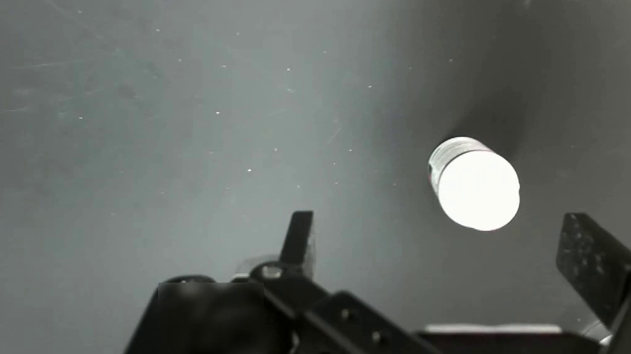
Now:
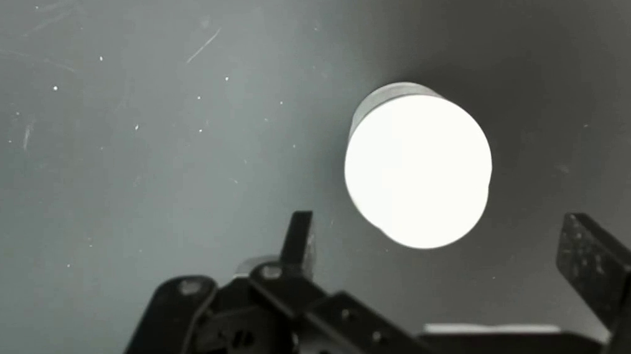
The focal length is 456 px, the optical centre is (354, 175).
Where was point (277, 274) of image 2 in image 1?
on the gripper
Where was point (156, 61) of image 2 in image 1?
[306, 144]
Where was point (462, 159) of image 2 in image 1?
[501, 182]
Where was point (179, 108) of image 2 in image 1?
[321, 170]
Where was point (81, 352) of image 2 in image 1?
hidden
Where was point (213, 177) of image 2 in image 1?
[343, 209]
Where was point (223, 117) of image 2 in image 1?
[347, 171]
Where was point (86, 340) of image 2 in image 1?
hidden
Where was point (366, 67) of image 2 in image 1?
[431, 131]
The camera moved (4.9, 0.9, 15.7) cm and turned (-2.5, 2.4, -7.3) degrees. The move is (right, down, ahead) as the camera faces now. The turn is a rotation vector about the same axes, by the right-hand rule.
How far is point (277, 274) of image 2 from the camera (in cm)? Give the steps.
Match in image 1: it moves with the camera, so can't triangulate
Depth by eye ≈ 11.3 cm
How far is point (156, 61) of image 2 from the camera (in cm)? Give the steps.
Match in image 1: (306, 144)
Lens distortion: small
Without the rotation = (306, 144) rotated by (2.5, -2.4, 7.3) degrees = (292, 117)
Disparity in x = 292 − 156 = 136 px
Pixels from centre = 292 − 354 = -62 px
Depth = (focal length × move right − pixels from centre × move ahead) ÷ disparity = (456 × 4.9 − (-62) × 15.7) ÷ 136 = (2234.4 − (-973.4)) ÷ 136 = 3207.8 ÷ 136 = 23.6 cm
